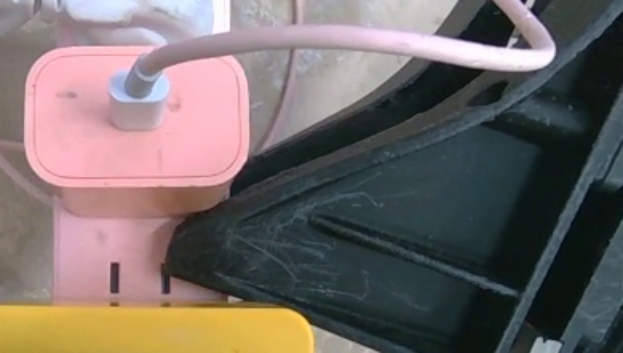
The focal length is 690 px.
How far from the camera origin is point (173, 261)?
152mm

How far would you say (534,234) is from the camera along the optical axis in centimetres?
16.5

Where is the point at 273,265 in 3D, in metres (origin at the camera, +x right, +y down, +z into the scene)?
(-0.009, 0.021, 0.158)

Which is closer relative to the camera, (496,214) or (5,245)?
(496,214)

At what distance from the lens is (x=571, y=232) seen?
17.3 cm

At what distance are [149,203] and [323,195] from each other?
41mm

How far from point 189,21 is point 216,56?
2.8cm

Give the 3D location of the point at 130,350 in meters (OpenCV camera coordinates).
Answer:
(-0.029, 0.028, 0.106)

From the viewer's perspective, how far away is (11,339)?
10.1 centimetres

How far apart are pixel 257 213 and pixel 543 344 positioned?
7.4 centimetres

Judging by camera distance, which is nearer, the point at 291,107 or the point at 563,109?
the point at 563,109

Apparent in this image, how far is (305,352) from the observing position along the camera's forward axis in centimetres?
11.3

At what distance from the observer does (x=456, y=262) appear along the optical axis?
165 mm

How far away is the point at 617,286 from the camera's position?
0.17m

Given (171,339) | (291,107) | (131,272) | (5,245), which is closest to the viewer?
(171,339)

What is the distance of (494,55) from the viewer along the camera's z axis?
14.7 cm

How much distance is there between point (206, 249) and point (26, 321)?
5.5 centimetres

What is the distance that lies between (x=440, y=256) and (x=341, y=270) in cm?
2.3

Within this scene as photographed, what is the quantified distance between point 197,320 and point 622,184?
4.13 inches

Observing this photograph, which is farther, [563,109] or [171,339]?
[563,109]

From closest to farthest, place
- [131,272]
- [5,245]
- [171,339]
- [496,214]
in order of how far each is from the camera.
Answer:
1. [171,339]
2. [131,272]
3. [496,214]
4. [5,245]

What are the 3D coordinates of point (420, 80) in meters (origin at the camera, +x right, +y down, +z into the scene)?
(0.029, -0.026, 0.205)

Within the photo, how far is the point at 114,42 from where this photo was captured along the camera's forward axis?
0.15m
